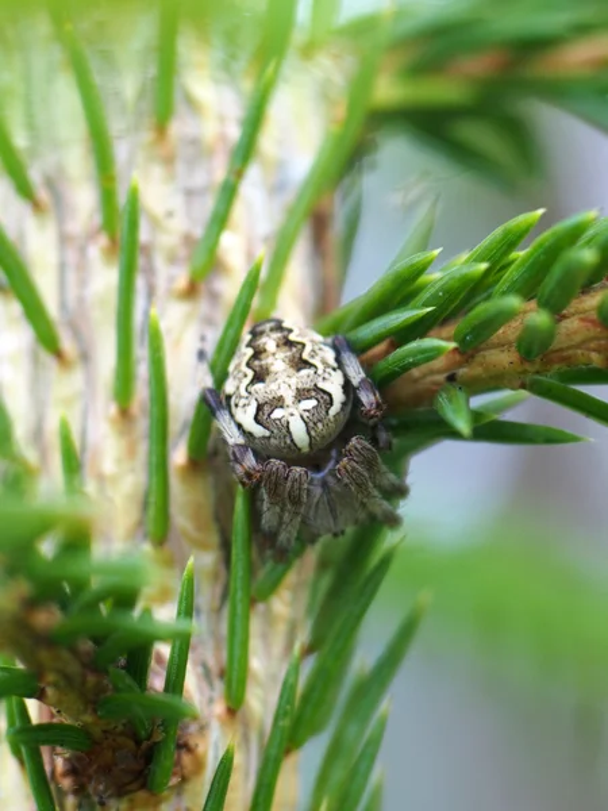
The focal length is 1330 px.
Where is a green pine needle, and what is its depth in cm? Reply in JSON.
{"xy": [320, 176], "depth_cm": 8.3}
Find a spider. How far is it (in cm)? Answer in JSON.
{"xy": [303, 434], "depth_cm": 7.0}
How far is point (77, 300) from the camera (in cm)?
8.3
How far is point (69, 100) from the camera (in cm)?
8.8
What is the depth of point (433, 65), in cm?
9.6
